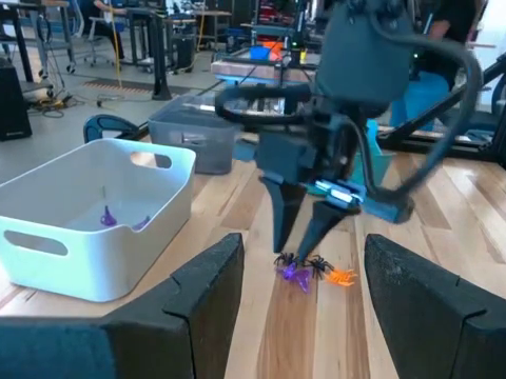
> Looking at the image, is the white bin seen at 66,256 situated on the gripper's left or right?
Left, that's it.
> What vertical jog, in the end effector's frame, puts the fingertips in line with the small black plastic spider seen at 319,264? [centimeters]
Move the gripper 14.5 cm down.
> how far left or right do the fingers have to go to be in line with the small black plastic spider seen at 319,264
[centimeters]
Close to 3.6 cm to the right.
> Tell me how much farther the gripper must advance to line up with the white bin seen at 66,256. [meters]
0.144 m ahead.
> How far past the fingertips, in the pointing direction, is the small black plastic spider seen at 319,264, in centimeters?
Something like 22.6 cm.
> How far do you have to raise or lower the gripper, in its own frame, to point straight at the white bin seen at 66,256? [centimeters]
It's 8.7 cm down in the gripper's frame.
